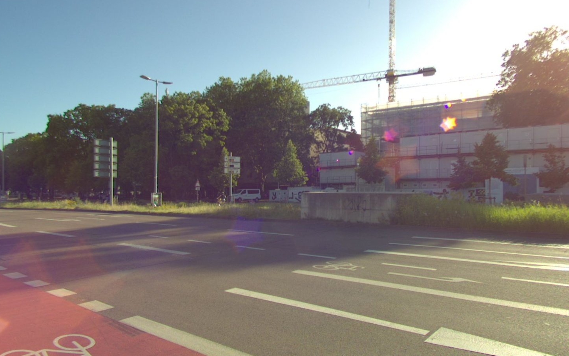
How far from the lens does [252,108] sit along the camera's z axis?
253 ft

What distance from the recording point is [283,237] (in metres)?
11.1

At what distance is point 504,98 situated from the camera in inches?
2267

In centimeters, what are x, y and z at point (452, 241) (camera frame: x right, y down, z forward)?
(413, 151, 969)

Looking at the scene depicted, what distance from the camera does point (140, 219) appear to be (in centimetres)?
1825

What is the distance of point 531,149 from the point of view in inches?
1648

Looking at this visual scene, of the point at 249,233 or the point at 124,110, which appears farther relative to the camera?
the point at 124,110

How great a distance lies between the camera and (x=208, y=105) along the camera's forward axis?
66.0 metres

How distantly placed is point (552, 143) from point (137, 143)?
57.0 metres

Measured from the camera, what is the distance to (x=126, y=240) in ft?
35.4

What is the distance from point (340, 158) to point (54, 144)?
56.0 m

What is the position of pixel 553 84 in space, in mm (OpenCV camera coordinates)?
(32533, -11009, 47992)

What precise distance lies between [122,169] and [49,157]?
31099 millimetres

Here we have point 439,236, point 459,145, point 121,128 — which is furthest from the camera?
point 121,128

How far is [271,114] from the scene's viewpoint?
75.8 metres

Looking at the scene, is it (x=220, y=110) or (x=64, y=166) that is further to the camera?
(x=64, y=166)

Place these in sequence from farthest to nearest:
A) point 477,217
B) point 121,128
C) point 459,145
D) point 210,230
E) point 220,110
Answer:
1. point 121,128
2. point 220,110
3. point 459,145
4. point 210,230
5. point 477,217

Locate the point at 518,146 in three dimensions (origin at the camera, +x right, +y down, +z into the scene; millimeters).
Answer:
(25736, -3336, 43620)

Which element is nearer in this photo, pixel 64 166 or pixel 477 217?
pixel 477 217

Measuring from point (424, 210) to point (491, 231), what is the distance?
2.25 metres

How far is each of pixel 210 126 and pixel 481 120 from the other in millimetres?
54795

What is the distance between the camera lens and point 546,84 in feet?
161

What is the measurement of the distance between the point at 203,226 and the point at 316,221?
427 centimetres
